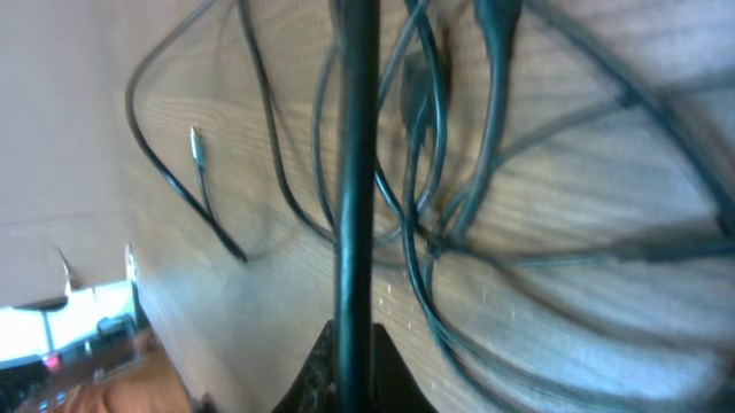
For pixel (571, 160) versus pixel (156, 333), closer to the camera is pixel (571, 160).
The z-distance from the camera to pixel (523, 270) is 0.131 metres.
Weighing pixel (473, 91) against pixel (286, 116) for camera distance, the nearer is pixel (473, 91).
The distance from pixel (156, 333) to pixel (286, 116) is 0.590 metres.
